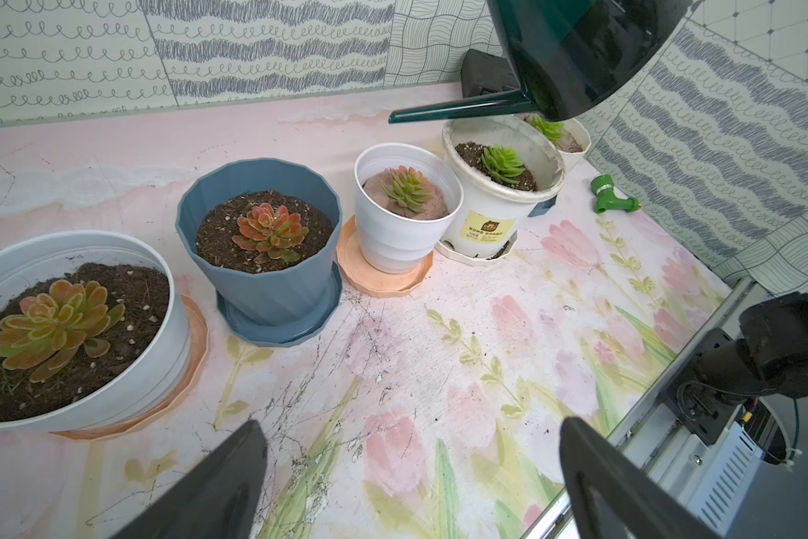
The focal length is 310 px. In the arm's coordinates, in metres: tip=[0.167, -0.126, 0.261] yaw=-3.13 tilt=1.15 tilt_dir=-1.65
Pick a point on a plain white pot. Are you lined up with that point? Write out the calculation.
Plain white pot: pixel (398, 240)
Going straight down, the gripper lands at: (362, 495)
Error right in the picture ≈ 0.013 m
Error up in the picture ≈ 0.211 m
Picture right, in the arm's axes = (cos(yaw), sin(yaw)) = (cos(-3.13), sin(-3.13)) = (-1.000, -0.012)
Picture up, in the arm's axes = (-sin(yaw), cos(yaw)) = (0.012, -1.000)
Move = error right * picture right + error up * picture up = 0.013 * (-1.000, -0.012) + 0.211 * (0.012, -1.000) = (-0.010, -0.211) m
New position = tip + move = (0.167, -0.126) + (-0.010, -0.211) = (0.157, -0.337) m
Distance to move = sqrt((-0.010)^2 + (-0.211)^2) = 0.211 m
Lined up (within 0.02 m)? 0.211 >= 0.02, so no
